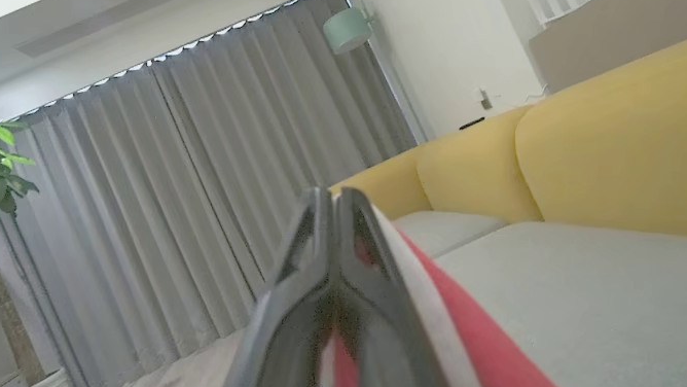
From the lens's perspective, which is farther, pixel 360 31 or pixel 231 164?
pixel 231 164

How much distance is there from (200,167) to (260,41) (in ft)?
3.387

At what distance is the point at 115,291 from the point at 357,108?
84.96 inches

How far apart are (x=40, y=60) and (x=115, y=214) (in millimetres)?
1203

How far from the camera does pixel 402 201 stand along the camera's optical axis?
281.7cm

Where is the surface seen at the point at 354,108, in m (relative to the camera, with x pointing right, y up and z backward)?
(0.080, 0.635, -3.714)

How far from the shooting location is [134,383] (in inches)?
132.09

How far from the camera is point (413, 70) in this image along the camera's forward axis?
3106 mm

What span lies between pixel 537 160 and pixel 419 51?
1529 millimetres

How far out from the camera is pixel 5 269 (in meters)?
3.347

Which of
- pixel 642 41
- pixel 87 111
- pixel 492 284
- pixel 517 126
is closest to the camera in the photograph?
pixel 492 284

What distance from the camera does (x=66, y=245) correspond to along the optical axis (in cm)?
347.2

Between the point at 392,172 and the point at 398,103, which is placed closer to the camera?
the point at 392,172

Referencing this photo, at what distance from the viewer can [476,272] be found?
49.47 inches

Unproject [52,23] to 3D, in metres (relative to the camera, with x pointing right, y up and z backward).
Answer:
(-1.834, 1.075, -3.035)

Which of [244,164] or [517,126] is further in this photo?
[244,164]

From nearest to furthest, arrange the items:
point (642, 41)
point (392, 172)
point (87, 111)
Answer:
point (642, 41) → point (392, 172) → point (87, 111)

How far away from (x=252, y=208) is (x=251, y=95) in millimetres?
829

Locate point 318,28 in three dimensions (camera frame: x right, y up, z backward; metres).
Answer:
(-0.189, 1.246, -3.710)

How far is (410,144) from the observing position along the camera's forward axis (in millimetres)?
3745

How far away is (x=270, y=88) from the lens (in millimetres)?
3657

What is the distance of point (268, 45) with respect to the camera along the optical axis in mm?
3670

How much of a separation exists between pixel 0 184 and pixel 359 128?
2303 mm
